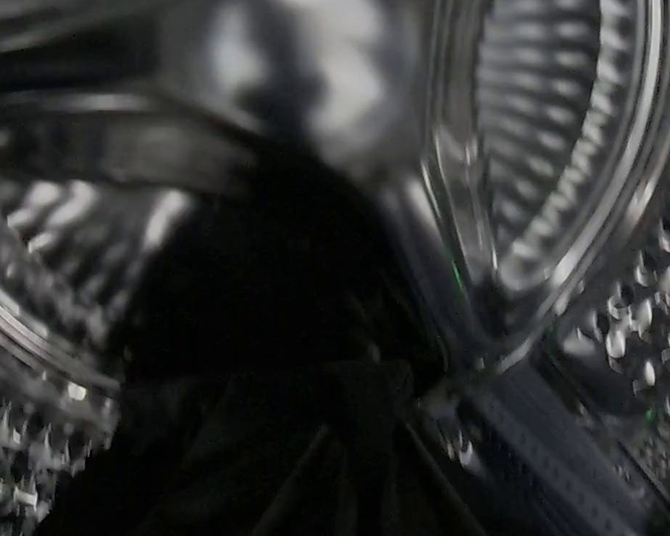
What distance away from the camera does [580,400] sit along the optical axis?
8.96 inches

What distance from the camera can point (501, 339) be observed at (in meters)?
0.257

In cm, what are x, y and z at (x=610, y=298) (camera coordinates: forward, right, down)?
(23.3, 19.7, 2.7)

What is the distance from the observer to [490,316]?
24.1 cm

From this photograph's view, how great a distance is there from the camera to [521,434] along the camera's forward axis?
0.208m

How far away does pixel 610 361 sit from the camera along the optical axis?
0.736 feet

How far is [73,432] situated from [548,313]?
1.099 ft

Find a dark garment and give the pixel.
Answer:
(245, 299)

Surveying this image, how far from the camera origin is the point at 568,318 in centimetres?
25.8

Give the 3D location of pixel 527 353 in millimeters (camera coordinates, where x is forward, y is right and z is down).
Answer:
(271, 148, 70)

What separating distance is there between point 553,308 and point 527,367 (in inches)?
1.95

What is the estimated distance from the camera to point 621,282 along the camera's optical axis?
8.91 inches

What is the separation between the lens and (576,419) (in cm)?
21.5
